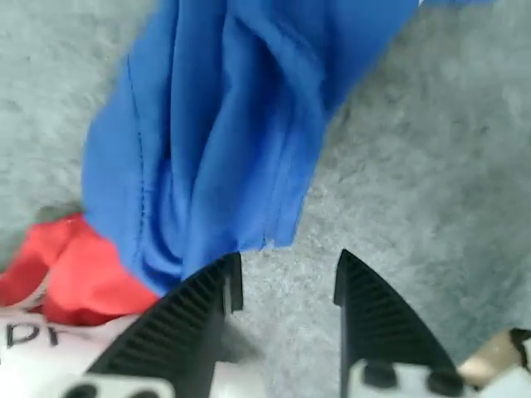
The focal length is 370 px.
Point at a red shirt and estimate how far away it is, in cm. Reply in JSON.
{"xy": [67, 274], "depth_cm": 17.4}
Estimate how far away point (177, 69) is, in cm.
16.4
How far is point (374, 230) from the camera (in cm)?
19.0
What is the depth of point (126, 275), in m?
0.17
